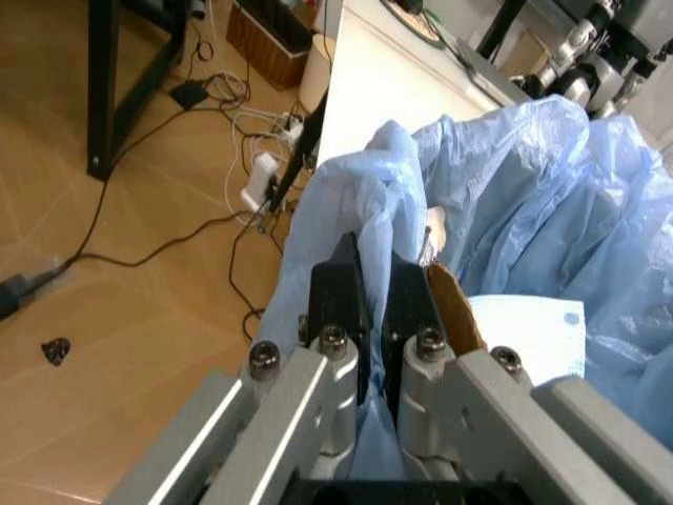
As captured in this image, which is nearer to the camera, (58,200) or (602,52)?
(58,200)

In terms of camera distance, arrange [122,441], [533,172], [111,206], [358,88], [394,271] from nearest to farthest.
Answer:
[394,271], [533,172], [358,88], [122,441], [111,206]

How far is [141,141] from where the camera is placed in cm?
122.2

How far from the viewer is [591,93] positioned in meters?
1.127

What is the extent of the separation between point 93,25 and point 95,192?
1.252 ft

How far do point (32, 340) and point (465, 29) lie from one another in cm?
267.5

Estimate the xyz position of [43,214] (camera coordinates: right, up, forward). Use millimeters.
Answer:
(-815, 85, 928)

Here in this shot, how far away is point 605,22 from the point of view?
1.022m

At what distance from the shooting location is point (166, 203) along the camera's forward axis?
1.143m

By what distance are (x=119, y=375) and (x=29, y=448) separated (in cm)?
18.5

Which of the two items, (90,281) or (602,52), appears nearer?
(90,281)

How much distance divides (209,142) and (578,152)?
141.1 cm

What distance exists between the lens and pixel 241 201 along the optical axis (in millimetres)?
1321

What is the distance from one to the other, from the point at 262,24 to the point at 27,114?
1.080 m

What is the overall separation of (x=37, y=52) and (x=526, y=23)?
2586 mm

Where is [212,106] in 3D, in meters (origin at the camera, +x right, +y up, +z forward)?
(-0.557, 0.499, 1.517)

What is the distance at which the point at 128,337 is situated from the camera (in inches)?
34.72

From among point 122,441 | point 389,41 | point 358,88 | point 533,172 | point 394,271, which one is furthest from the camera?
point 122,441

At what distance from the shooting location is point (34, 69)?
3.758 ft

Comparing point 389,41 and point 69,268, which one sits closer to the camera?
point 389,41

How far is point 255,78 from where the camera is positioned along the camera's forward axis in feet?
5.938

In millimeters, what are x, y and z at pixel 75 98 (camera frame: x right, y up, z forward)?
(-918, 411, 1172)

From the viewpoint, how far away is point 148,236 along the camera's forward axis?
1.052 metres
